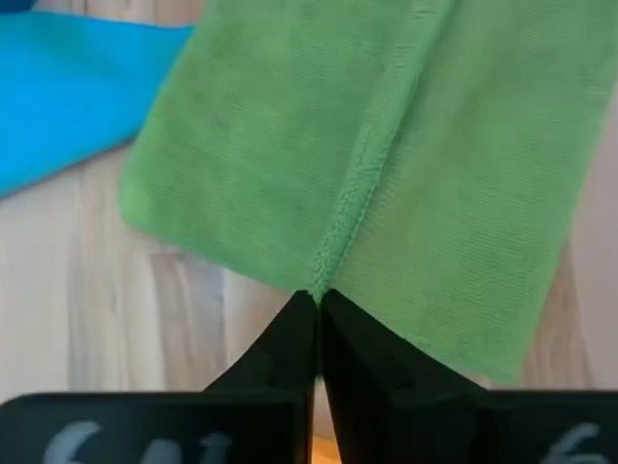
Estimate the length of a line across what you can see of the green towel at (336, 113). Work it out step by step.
Actual size ≈ 20.9 cm
Endpoints: (179, 61), (577, 194)
Apparent size = √((577 − 179)² + (194 − 61)²) = 420 px
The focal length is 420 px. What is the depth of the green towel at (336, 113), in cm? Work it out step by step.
Depth = focal length × actual size ÷ apparent size = 420 × 20.9 ÷ 420 = 20.9 cm
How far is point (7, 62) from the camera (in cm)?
22.8
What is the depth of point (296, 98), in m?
0.207
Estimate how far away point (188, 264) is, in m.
0.223
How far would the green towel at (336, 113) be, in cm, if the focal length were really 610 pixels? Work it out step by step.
Depth = focal length × actual size ÷ apparent size = 610 × 20.9 ÷ 420 = 30.4 cm
